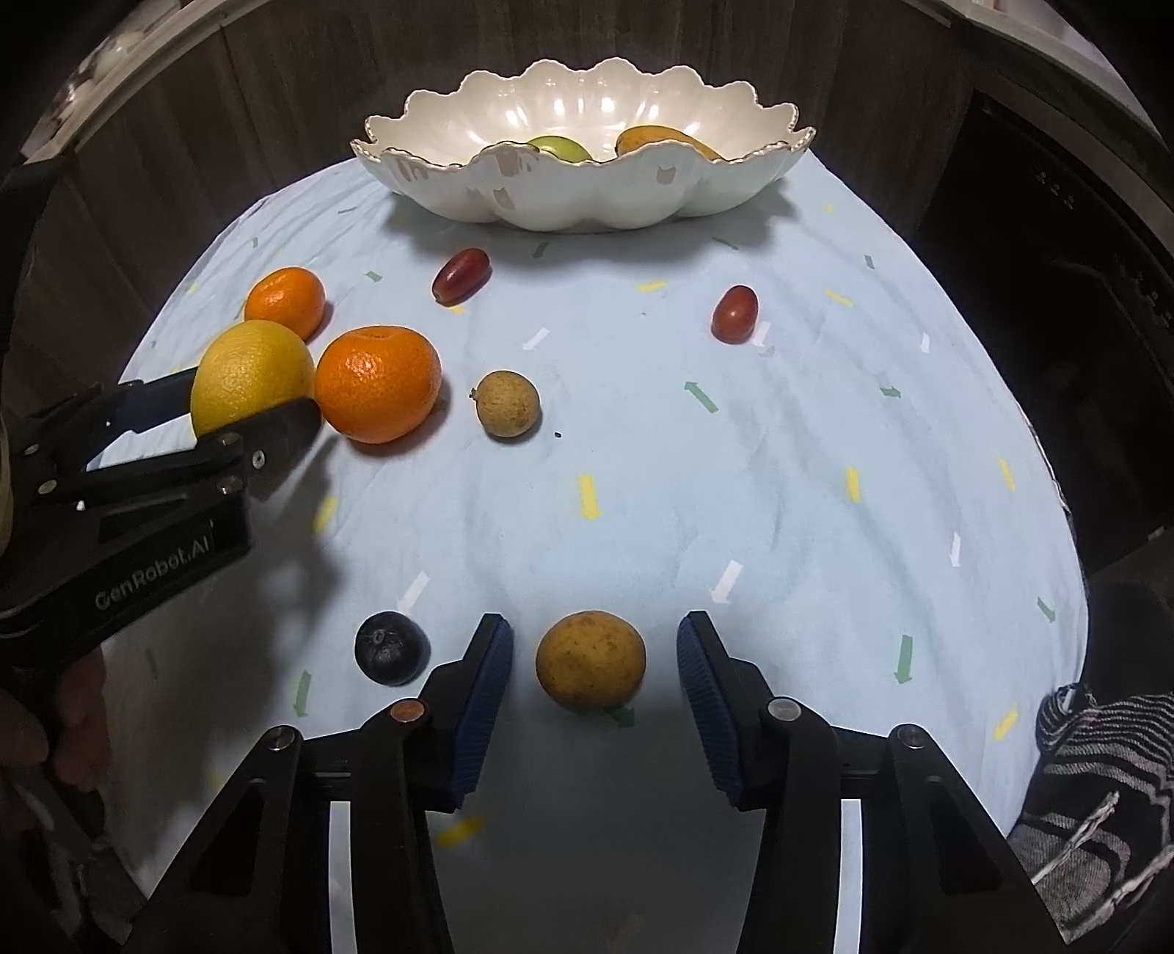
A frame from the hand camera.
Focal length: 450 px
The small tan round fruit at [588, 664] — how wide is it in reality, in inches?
I'd say 1.1 inches.

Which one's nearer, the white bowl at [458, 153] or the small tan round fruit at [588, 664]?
That's the small tan round fruit.

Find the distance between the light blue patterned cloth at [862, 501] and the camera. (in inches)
It's 5.5 inches away.

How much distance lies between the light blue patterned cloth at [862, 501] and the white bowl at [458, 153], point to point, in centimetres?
Around 34.5 centimetres, point to point.

